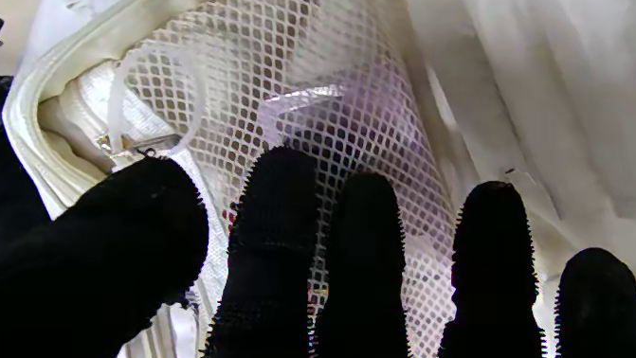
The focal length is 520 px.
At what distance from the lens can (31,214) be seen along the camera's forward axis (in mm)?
199

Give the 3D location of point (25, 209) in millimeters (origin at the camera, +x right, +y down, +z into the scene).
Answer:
(-106, 12, 199)

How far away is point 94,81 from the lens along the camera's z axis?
0.146m

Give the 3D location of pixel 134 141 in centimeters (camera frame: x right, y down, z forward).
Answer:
(-5.0, -1.0, 14.8)

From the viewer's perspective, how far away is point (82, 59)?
5.56 inches

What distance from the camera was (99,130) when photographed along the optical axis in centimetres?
15.1

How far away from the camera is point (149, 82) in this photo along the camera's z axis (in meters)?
0.141

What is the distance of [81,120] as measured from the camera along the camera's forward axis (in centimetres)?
15.1

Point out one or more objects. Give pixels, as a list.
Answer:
- white mesh pocket (299,65)

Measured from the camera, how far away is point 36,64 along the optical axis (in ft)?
0.455

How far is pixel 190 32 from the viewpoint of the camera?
0.139 m
